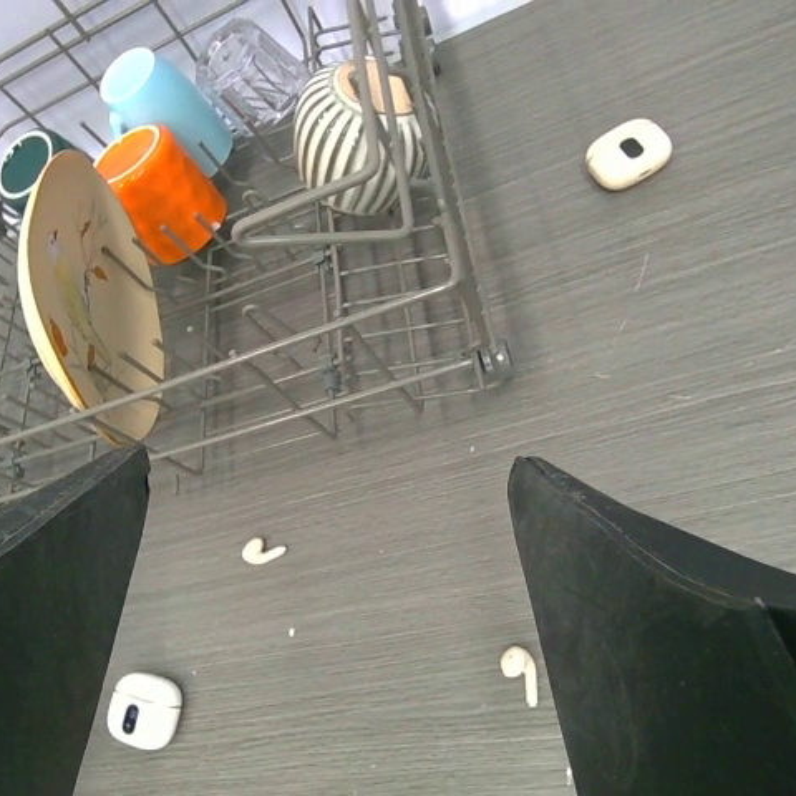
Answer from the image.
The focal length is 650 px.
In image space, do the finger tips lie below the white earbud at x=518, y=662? No.
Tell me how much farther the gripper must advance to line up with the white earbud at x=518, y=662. 1.4 in.
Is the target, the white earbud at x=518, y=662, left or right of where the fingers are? Right.
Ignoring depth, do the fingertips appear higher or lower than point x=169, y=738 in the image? Higher.
